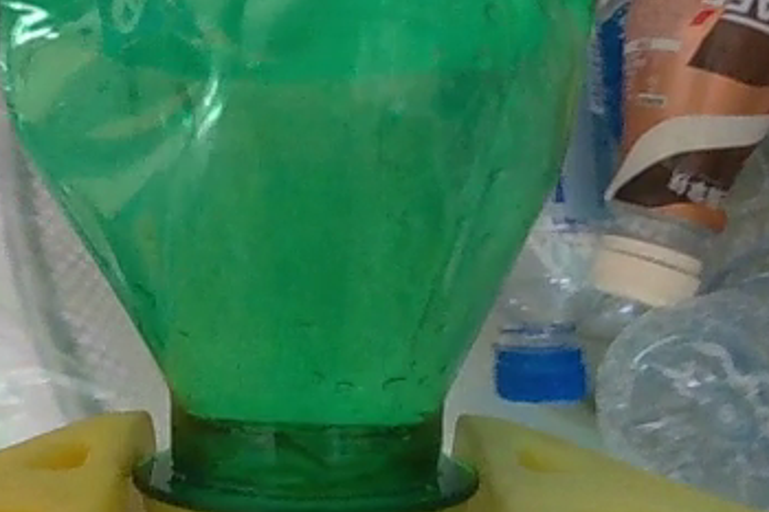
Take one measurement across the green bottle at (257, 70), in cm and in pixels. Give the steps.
Physical size ≈ 5.4 cm
Edges: (1, 70), (581, 70)
Size in pixels = 581 - 1 = 580 px
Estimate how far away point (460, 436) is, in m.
0.088
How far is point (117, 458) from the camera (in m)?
0.080
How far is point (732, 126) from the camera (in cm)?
26.6
